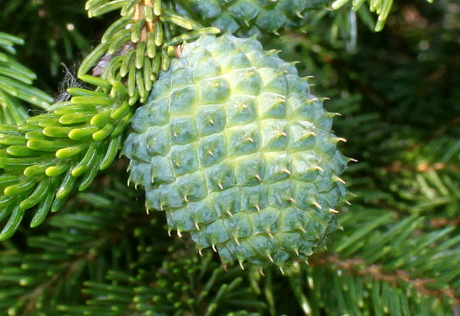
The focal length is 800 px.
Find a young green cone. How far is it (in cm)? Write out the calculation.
Pixel: (238, 153)
Endpoints: (175, 59), (306, 257)
Span in pixels = √((306 - 175)² + (257 - 59)²) = 237 px
True span ≈ 5.7 cm
Depth = focal length × true span / span in pixels = 800 × 5.7 / 237 = 19.2 cm
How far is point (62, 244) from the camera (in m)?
0.254
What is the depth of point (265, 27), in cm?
21.0
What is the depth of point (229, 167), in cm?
19.1
